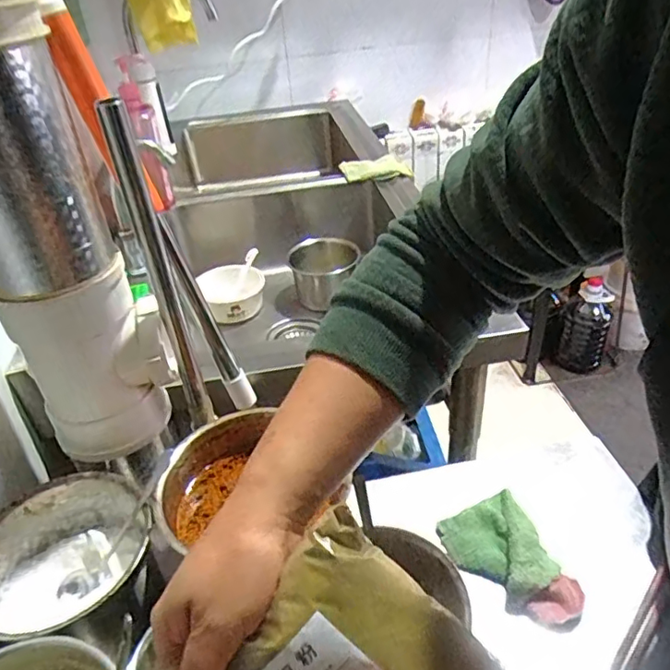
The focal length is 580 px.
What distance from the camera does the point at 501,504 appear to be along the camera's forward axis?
603 mm

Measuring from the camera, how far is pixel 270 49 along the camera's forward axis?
1641 millimetres

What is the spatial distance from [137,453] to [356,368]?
1.066 feet

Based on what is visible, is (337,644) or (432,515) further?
(432,515)

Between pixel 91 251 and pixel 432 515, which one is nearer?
pixel 91 251

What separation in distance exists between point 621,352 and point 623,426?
33.1cm

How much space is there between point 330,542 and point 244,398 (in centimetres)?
36.9

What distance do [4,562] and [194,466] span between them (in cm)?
18.5

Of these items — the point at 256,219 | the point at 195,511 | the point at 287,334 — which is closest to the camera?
the point at 195,511

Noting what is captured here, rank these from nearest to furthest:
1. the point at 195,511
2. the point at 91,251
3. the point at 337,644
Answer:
1. the point at 337,644
2. the point at 91,251
3. the point at 195,511

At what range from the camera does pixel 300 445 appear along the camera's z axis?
1.156 ft

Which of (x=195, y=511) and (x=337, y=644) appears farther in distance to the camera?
(x=195, y=511)

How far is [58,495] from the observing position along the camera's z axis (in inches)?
21.75

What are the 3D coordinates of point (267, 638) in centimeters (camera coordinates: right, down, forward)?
(-3.6, 16.1, 30.5)

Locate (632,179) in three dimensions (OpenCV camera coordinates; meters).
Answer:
(0.136, -0.071, 0.263)

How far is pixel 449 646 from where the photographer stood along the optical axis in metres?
0.313

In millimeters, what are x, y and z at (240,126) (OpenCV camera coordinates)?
(-290, -638, 1763)

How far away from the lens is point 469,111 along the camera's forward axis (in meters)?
1.782

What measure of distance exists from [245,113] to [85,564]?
4.869 ft

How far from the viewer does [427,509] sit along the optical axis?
177.6 centimetres

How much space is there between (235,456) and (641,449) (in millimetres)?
1452

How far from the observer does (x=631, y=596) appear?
1.609m

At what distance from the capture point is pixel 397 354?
383mm
